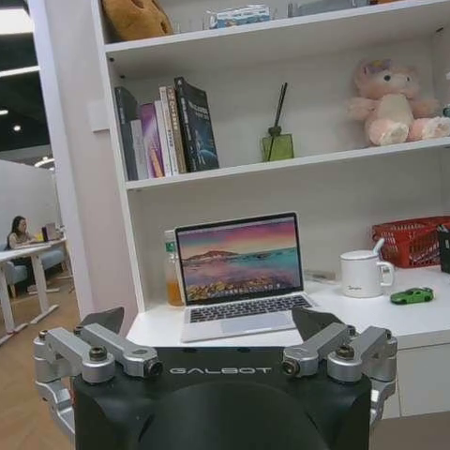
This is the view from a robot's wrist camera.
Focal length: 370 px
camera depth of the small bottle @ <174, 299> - 99.1 cm
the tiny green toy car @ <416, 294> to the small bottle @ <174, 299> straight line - 56.3 cm
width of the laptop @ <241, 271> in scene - 29.7 cm
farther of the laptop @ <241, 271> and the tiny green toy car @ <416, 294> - the laptop
